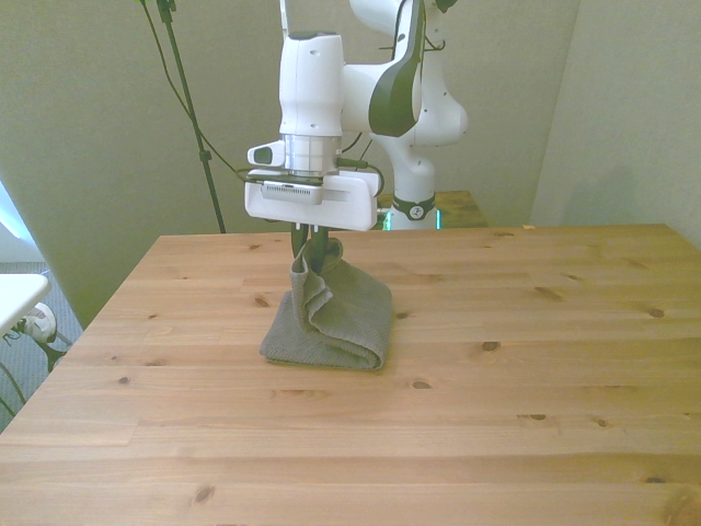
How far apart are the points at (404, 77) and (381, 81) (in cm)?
3.2
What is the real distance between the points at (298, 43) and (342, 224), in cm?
23.7
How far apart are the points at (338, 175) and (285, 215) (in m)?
0.10
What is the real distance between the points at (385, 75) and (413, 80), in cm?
4.1
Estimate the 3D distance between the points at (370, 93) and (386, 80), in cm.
2.6
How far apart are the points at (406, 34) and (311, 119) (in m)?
0.21
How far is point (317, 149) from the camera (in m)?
0.57
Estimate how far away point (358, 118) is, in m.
0.62
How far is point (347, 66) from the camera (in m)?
0.62
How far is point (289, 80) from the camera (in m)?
0.55
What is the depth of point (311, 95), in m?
0.55
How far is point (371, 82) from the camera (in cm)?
59.2
